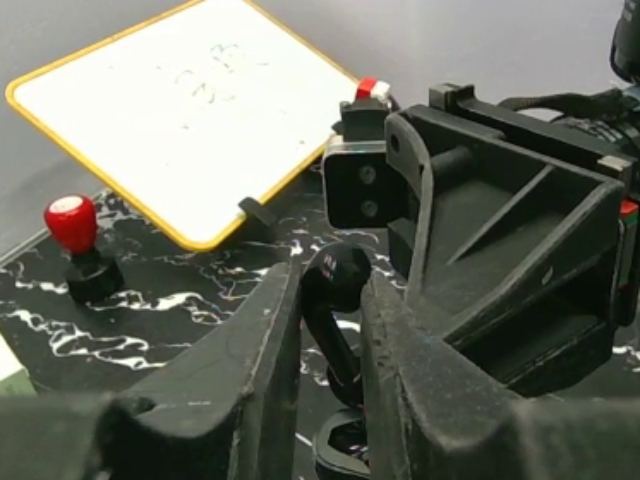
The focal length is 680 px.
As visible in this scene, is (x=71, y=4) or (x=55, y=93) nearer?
(x=55, y=93)

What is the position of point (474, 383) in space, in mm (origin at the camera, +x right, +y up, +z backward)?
(20, -18, -86)

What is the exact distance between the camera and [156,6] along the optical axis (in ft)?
2.324

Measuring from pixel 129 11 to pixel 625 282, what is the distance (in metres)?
0.603

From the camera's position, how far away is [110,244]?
0.579 meters

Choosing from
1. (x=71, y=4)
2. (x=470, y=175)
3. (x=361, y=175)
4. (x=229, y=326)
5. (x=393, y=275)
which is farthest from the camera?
(x=71, y=4)

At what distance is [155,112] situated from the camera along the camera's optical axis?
1.857 ft

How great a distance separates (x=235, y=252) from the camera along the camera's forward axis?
54.3 centimetres

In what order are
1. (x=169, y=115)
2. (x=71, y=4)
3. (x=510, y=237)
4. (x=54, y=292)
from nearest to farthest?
(x=510, y=237) < (x=54, y=292) < (x=169, y=115) < (x=71, y=4)

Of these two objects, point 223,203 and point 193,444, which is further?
point 223,203

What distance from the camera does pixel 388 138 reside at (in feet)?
0.872

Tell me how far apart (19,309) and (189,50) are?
0.913 feet

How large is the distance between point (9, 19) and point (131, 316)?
11.50 inches

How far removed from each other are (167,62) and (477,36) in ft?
0.982

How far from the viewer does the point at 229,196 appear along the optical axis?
54.0 cm

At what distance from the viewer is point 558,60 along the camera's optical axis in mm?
619

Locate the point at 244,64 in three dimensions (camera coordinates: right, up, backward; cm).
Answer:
(-7.3, 17.1, -64.9)

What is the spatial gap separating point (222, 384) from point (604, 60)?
60.7cm

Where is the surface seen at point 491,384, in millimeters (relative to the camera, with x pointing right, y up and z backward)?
(22, -18, -86)

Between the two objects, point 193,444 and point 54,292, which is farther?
point 54,292

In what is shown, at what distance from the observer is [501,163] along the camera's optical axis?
8.95 inches

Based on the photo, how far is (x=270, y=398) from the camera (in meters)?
0.082

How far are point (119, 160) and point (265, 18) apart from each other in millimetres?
273
